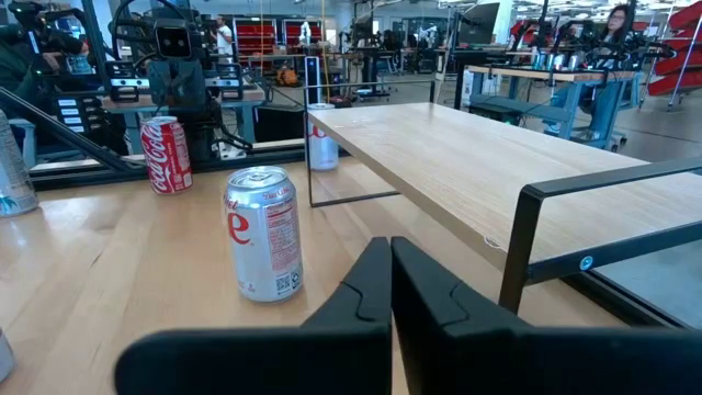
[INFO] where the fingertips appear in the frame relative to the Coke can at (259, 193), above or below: Below.
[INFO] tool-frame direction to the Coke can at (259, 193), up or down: Down.
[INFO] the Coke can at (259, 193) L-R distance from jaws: Left by 8.9 centimetres.
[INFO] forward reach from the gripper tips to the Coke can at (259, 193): 18.6 centimetres.
